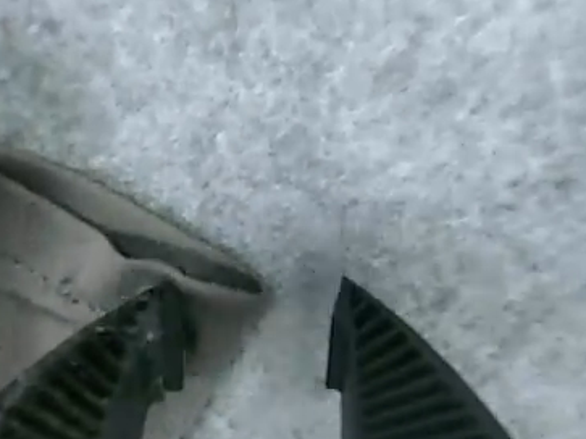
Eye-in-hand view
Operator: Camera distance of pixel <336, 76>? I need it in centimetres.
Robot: About 11.1 centimetres
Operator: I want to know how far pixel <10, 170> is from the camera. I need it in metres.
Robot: About 0.112 metres
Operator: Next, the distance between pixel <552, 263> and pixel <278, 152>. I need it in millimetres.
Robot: About 50 millimetres
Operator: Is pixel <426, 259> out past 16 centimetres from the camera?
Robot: No
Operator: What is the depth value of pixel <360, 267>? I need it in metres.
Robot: About 0.126 metres
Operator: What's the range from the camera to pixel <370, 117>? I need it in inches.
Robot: About 4.5 inches
